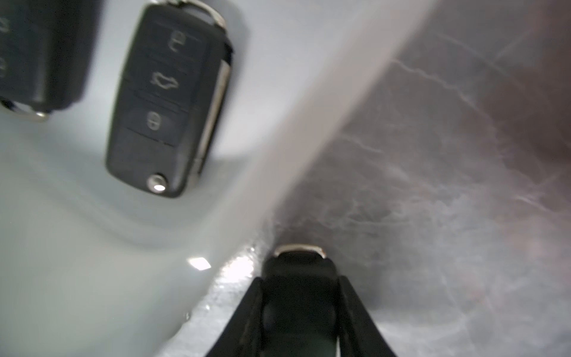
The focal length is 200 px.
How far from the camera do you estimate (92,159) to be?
0.288 feet

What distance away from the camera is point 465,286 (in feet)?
0.311

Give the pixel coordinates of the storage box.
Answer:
(278,155)

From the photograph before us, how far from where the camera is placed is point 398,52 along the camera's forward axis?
84 millimetres

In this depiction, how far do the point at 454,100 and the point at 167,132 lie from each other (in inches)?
4.63

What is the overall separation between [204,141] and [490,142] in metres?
0.122

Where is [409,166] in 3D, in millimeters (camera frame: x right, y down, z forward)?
(52, -3, 90)

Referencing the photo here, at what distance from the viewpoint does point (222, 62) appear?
7.3 cm

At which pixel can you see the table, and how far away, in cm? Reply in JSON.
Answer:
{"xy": [448, 185], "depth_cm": 9.0}

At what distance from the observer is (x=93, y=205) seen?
9.0 cm

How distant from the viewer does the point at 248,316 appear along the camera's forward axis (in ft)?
0.224

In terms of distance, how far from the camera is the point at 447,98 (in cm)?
8.5

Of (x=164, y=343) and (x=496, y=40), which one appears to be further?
(x=164, y=343)

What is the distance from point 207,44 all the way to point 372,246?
0.104 meters

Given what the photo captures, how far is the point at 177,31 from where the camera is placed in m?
0.071

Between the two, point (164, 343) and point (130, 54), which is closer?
point (130, 54)

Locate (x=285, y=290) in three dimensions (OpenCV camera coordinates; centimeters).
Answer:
(-0.3, 4.3, 7.9)
